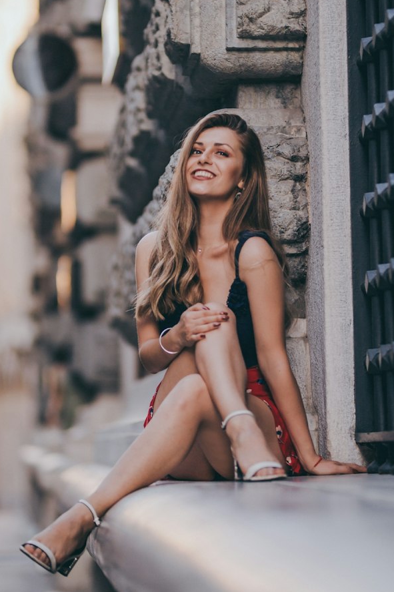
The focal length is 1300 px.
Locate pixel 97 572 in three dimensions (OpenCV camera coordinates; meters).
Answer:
(-0.36, 0.99, 4.71)

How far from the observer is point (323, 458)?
11.9 feet

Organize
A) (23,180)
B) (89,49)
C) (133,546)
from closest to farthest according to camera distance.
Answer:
1. (133,546)
2. (89,49)
3. (23,180)

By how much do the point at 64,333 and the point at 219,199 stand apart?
27.3 ft

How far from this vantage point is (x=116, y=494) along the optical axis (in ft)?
10.8

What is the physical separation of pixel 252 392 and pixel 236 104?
102 centimetres

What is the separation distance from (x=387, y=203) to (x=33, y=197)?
11331 mm

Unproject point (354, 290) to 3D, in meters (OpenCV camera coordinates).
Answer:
(0.44, -0.01, 3.63)

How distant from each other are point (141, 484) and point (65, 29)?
761 cm

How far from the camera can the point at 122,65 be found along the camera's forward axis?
19.8 feet

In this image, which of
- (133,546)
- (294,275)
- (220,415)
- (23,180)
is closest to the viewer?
(133,546)

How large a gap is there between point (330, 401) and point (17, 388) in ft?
90.3

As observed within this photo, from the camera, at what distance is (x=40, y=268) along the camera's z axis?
1483 centimetres

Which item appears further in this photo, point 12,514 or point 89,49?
point 12,514

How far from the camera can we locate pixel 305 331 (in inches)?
152

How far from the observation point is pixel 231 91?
406 cm

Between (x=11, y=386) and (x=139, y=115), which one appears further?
(x=11, y=386)

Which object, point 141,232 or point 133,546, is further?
point 141,232

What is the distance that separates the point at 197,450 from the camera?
3.35 metres

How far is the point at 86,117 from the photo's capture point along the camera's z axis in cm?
983

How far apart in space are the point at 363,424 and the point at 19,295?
2732cm

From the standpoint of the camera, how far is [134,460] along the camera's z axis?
3281mm

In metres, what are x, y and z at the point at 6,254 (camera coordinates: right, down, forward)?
(-4.69, -1.02, 31.99)
